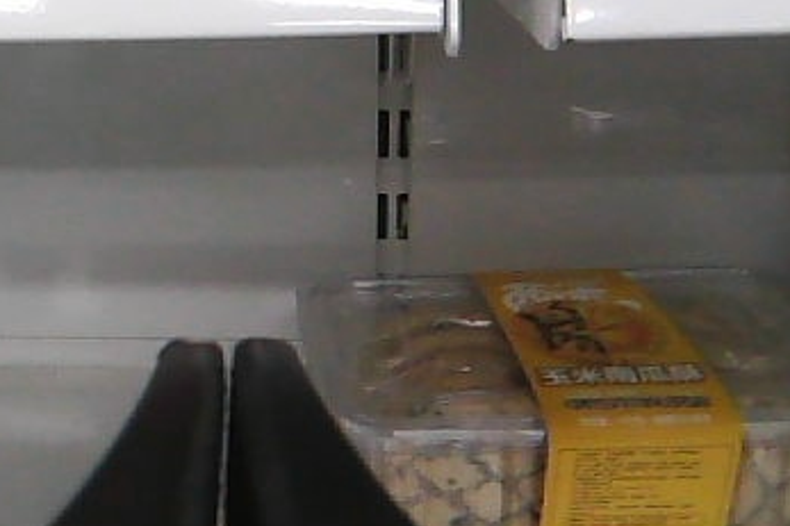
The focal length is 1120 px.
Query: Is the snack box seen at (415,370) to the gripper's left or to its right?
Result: Right.
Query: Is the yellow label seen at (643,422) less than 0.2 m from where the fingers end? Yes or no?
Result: No.
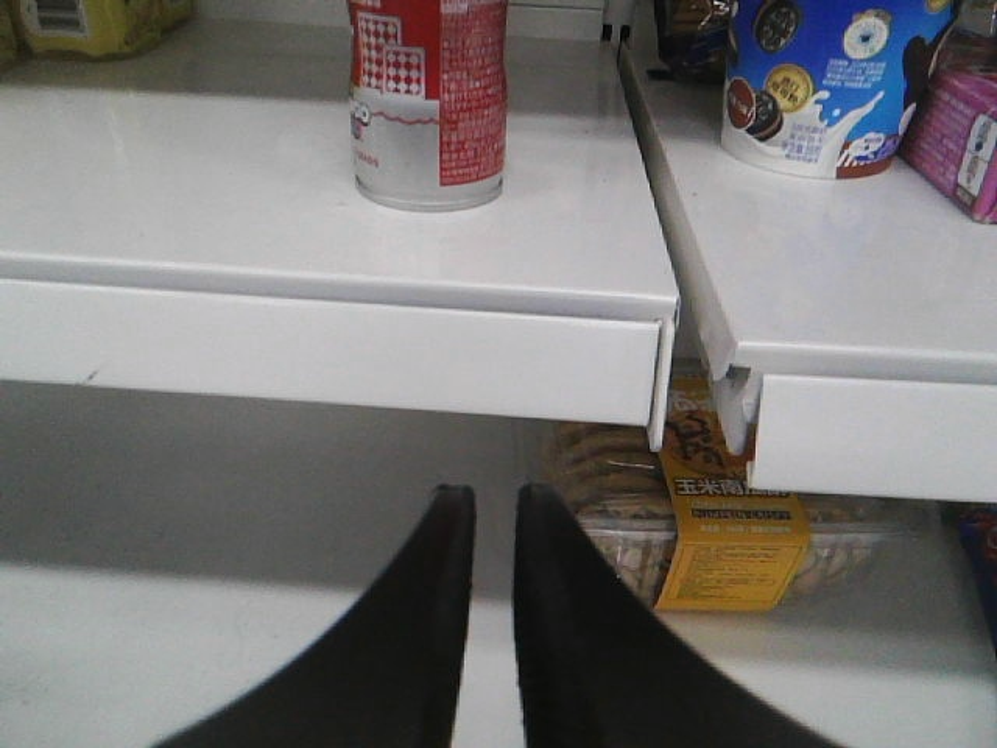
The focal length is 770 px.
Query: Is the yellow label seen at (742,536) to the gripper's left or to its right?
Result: Right.
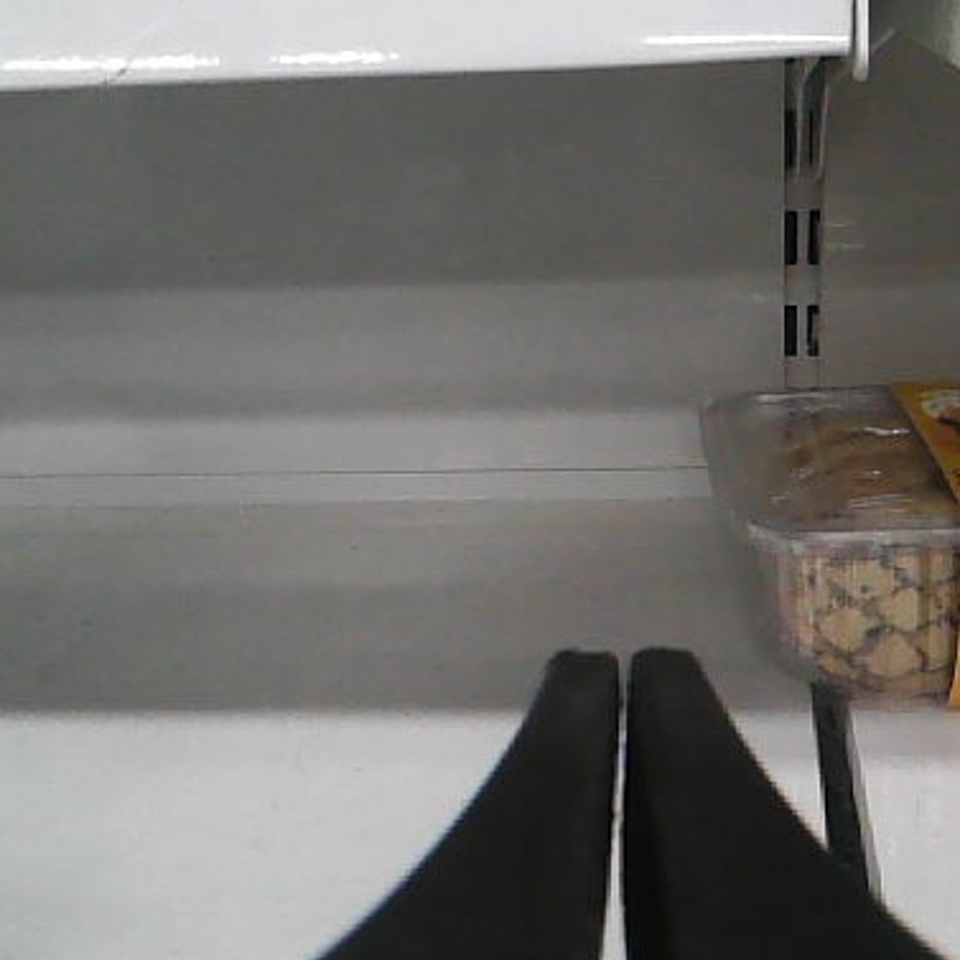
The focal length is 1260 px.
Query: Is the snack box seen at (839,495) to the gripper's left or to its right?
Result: Right.
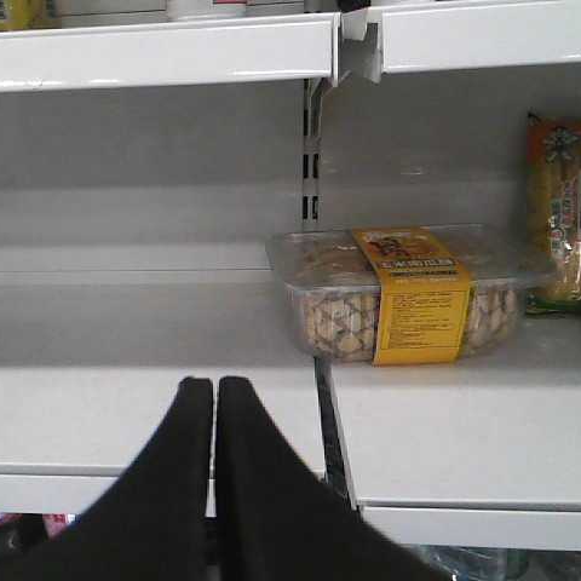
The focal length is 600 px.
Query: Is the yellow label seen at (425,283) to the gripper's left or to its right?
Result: Right.
